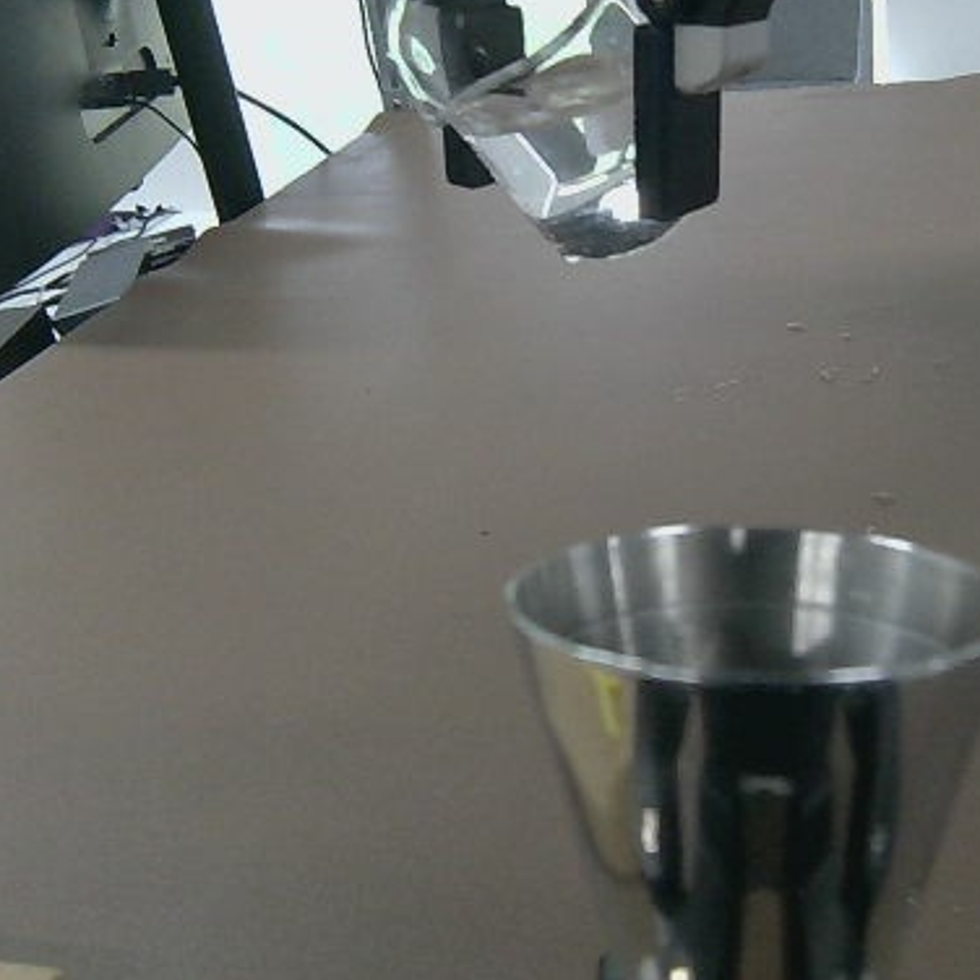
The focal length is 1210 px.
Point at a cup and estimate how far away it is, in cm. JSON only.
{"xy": [764, 694], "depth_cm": 9.9}
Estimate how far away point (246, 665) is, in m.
0.440
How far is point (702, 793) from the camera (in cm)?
10.3
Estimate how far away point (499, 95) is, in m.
0.242
